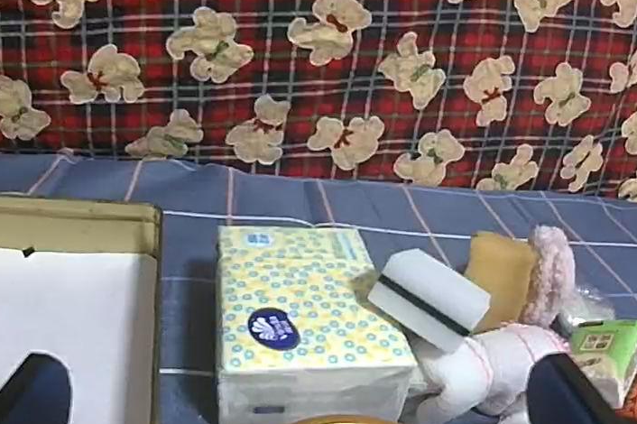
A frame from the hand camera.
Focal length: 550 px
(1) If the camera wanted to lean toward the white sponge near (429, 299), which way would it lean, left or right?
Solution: right
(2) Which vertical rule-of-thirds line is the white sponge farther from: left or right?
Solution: left
